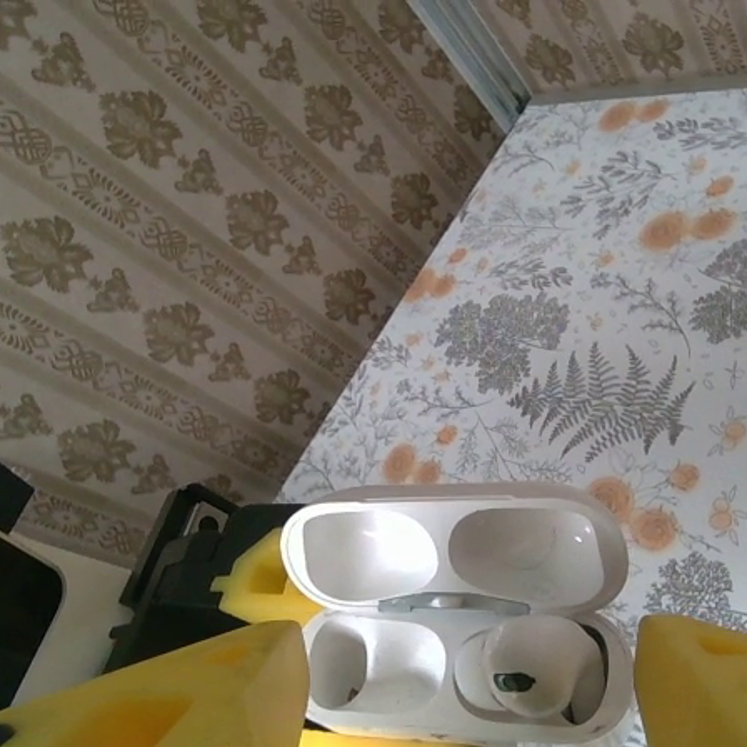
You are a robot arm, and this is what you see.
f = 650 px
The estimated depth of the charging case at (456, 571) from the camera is 11 centimetres.
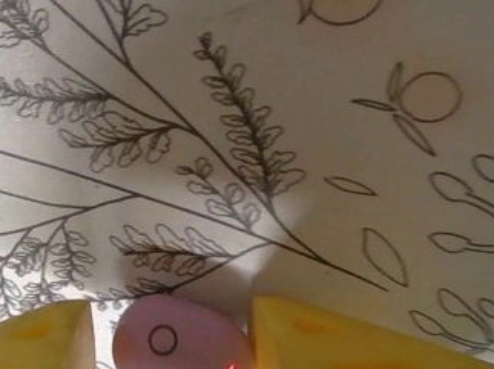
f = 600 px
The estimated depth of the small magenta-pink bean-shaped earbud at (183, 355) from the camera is 9 centimetres.
